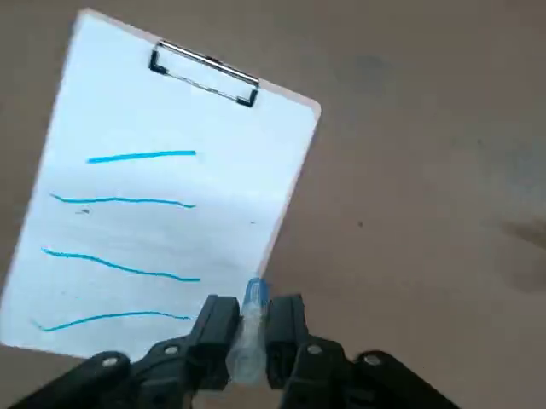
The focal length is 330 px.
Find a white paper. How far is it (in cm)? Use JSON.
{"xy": [82, 256], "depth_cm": 30.1}
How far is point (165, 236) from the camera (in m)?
0.314
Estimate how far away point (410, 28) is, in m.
0.325
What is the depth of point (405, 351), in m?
0.399
